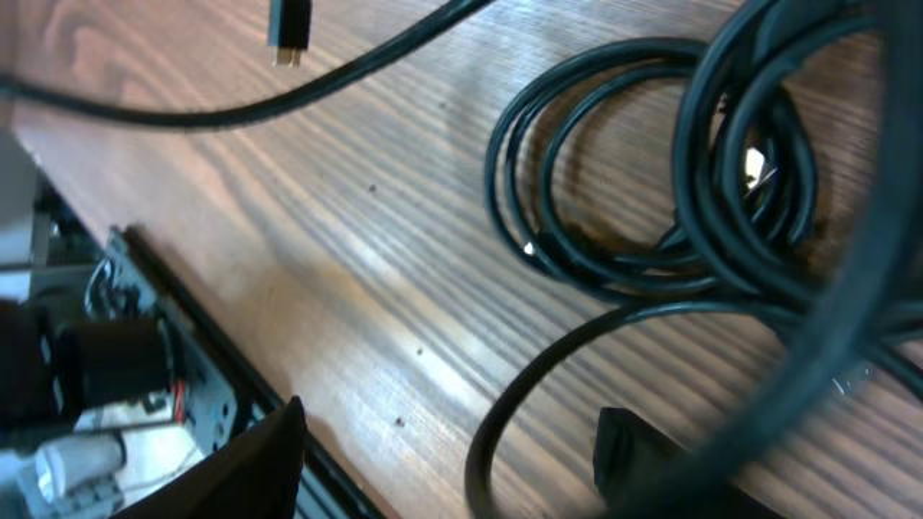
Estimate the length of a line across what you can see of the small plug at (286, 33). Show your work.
Actual size ~ 1.4 cm
Endpoints: (268, 33), (309, 33)
Size in the image = 309 - 268 = 41 px
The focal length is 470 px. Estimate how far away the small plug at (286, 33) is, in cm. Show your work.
Depth = focal length * actual size / size in the image = 470 * 1.4 / 41 = 16.0 cm
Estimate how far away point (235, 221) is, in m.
0.333
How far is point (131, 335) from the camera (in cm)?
32.0
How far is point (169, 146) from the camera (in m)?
0.383
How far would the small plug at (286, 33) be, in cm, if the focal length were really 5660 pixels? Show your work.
Depth = focal length * actual size / size in the image = 5660 * 1.4 / 41 = 193.3 cm
